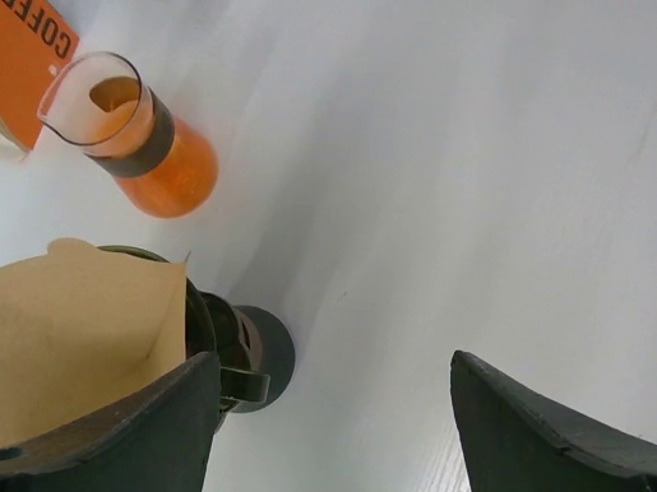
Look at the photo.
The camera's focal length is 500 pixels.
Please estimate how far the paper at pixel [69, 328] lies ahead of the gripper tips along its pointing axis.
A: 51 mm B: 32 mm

B

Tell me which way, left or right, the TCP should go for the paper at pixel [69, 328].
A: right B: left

B

